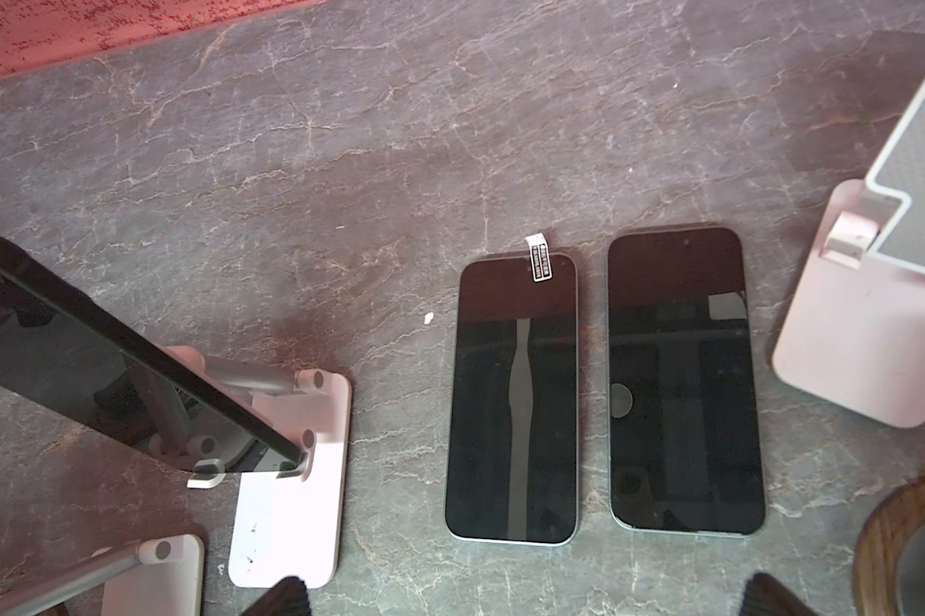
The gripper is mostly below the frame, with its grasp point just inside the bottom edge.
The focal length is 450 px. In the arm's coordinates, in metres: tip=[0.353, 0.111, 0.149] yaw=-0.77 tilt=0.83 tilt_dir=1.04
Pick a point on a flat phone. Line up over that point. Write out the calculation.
Flat phone: at (513, 404)
Spot straight below the gripper: (583, 554)
Offset right in the image ≈ -0.033 m
Offset up in the image ≈ 0.070 m
Image right, in the arm's axes = (cos(yaw), sin(yaw)) = (cos(-0.77), sin(-0.77)) = (0.718, -0.696)
Image up, in the arm's axes = (-sin(yaw), cos(yaw)) = (0.696, 0.718)
Move = offset right × image right + offset up × image up = -0.033 × (0.718, -0.696) + 0.070 × (0.696, 0.718) = (0.025, 0.073) m
Target = tip + move = (0.353, 0.111) + (0.025, 0.073) = (0.378, 0.184) m
Length of the move = √(0.025² + 0.073²) = 0.077 m
Lined up to begin with (within 0.02 m)? 0.077 ≥ 0.02, so no
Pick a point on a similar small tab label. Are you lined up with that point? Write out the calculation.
Similar small tab label: at (540, 258)
Spot straight below the gripper: (583, 554)
Offset right in the image ≈ -0.016 m
Offset up in the image ≈ 0.147 m
Image right, in the arm's axes = (cos(yaw), sin(yaw)) = (cos(-0.77), sin(-0.77)) = (0.718, -0.696)
Image up, in the arm's axes = (-sin(yaw), cos(yaw)) = (0.696, 0.718)
Move = offset right × image right + offset up × image up = -0.016 × (0.718, -0.696) + 0.147 × (0.696, 0.718) = (0.091, 0.117) m
Target = tip + move = (0.353, 0.111) + (0.091, 0.117) = (0.444, 0.228) m
Length of the move = √(0.091² + 0.117²) = 0.148 m
Lined up (within 0.02 m)? 0.148 ≥ 0.02, so no
